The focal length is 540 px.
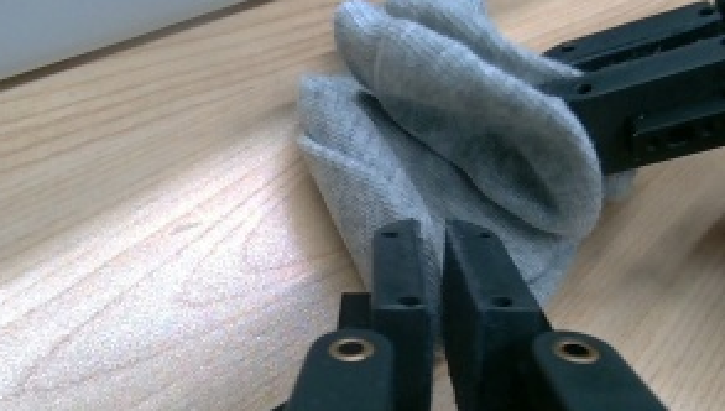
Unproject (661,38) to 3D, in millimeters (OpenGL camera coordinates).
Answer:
(64, 36, -114)

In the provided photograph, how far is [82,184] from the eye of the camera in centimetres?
11.9

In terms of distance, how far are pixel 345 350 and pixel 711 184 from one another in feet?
0.551

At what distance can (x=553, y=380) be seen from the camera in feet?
0.193

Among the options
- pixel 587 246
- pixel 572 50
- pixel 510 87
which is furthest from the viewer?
pixel 587 246

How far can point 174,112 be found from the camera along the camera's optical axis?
0.451ft

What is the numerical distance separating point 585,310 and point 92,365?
11.2 centimetres

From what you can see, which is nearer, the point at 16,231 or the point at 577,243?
the point at 16,231

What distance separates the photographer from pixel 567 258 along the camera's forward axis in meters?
0.134

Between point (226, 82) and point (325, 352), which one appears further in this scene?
point (226, 82)

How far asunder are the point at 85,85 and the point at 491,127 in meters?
0.099

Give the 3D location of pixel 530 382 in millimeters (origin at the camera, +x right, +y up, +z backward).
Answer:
(21, -22, -65)

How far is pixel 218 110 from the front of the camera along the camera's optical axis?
14.2 cm

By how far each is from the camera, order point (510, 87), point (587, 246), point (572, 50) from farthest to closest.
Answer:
point (587, 246) → point (572, 50) → point (510, 87)

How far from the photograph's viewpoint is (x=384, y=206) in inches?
4.10

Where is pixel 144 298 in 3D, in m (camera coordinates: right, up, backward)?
(-0.043, -0.019, -0.108)

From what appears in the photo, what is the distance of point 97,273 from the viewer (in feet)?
0.355

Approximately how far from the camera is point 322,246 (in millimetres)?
125

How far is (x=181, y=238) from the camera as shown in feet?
0.385

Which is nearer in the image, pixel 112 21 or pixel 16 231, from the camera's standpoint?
pixel 16 231

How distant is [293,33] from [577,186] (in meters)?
0.099

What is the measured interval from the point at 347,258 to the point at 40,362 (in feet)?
0.208

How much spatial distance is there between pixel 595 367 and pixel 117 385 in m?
0.081
